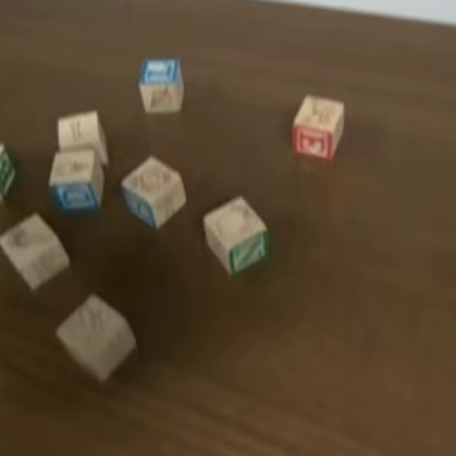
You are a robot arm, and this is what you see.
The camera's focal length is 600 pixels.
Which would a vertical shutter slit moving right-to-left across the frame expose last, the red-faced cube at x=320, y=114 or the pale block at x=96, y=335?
the pale block
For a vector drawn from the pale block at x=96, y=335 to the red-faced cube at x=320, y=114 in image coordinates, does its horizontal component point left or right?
right
